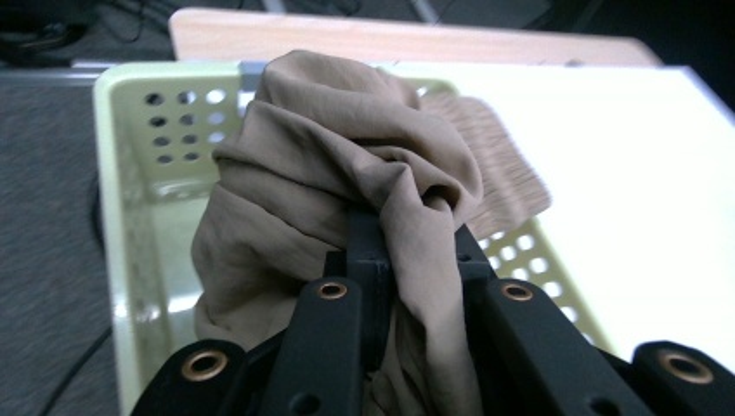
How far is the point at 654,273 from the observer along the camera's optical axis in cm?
37.3

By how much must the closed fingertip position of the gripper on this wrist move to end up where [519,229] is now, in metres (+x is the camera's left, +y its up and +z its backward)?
(-0.081, -0.005, -0.111)

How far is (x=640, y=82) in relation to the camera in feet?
1.900

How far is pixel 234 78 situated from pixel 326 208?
0.126 meters

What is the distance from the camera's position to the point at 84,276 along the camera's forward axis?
815 millimetres

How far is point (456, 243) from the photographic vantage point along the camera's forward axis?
0.094 meters

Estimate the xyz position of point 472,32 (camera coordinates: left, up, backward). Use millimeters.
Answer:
(-145, 244, -519)

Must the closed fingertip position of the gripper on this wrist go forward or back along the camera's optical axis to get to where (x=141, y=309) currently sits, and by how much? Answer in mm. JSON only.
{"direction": "forward", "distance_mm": 33}

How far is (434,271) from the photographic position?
7.9 centimetres

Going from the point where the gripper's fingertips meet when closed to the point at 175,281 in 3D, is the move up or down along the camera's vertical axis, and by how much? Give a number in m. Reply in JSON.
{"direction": "down", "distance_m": 0.037}

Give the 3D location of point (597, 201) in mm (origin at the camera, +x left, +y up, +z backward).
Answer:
(-245, 7, -399)

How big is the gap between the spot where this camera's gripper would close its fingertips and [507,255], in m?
0.148

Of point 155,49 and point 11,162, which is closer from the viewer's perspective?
point 11,162

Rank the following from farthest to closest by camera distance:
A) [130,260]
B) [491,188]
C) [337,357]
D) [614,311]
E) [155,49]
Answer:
[155,49] → [614,311] → [491,188] → [130,260] → [337,357]

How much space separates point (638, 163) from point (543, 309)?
506mm

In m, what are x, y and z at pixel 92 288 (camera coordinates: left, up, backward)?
(0.598, -0.175, -0.811)

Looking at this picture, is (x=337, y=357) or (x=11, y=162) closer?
(x=337, y=357)

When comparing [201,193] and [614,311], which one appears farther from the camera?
[614,311]

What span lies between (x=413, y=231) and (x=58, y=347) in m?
0.949

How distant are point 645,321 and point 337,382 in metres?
0.390

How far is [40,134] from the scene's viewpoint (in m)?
0.930

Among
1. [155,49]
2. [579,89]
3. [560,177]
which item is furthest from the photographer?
[155,49]

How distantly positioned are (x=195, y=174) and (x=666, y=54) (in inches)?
65.11

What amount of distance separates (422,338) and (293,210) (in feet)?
0.189

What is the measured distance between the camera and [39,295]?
773 millimetres

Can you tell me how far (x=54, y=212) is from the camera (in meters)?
0.856

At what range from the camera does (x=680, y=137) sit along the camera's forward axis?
1.737 ft
